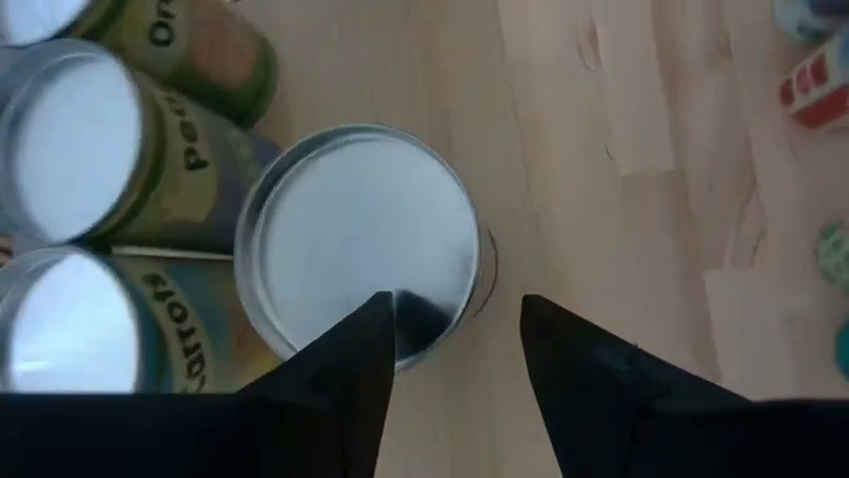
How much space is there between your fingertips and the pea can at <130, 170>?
About 11.1 centimeters.

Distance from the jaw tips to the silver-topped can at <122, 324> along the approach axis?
About 1.4 centimeters.

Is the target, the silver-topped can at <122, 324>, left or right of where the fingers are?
Left.

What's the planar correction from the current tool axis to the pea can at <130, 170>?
Left 10.1 centimeters; up 3.2 centimeters.

